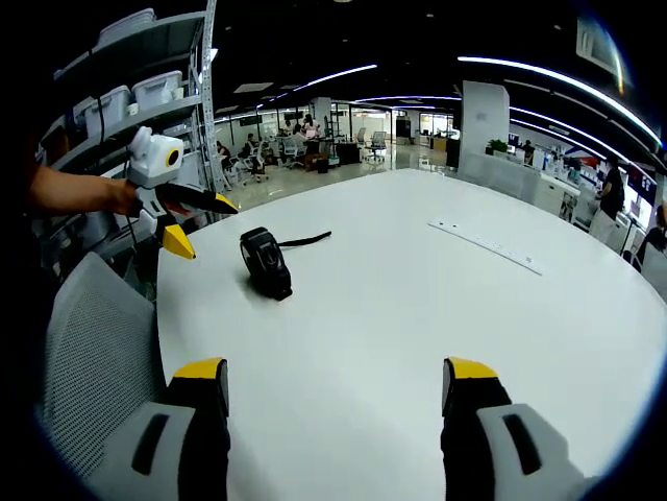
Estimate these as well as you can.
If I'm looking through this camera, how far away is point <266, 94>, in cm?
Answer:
Around 465.2 cm.
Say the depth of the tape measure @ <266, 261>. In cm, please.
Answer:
Around 28.6 cm.
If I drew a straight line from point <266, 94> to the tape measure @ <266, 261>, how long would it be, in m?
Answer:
Around 6.578 m.
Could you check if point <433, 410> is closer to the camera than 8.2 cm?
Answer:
No.
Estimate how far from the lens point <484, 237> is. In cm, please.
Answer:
Around 42.6 cm.
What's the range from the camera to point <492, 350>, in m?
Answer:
Around 0.202 m.
